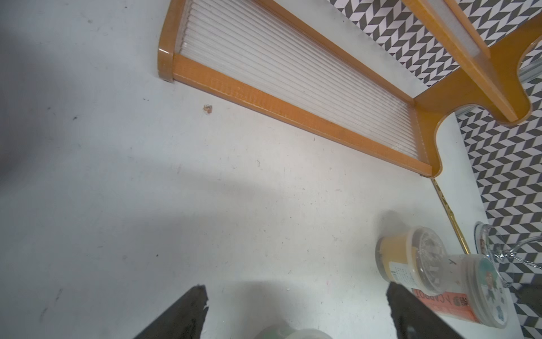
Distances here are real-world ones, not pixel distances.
Based on this photo, what's the distance between pixel [188, 253] and pixel [193, 95]?
Answer:
6 inches
Say how much deeper pixel [466, 167] sits than the orange-labelled container seen at [457, 296].
Answer:
14 inches
With pixel [209, 250] as zero, what's the depth of pixel [368, 253]?
Answer:
4 inches
What is the distance between the camera and pixel [318, 300]?
Answer:
8 inches
If I'm looking through this camera, how far away is pixel [193, 95]?
Answer:
8 inches
Depth estimate for pixel [188, 253], please.
Answer:
7 inches
At what distance from the camera does pixel [236, 60] appear?
Answer:
10 inches
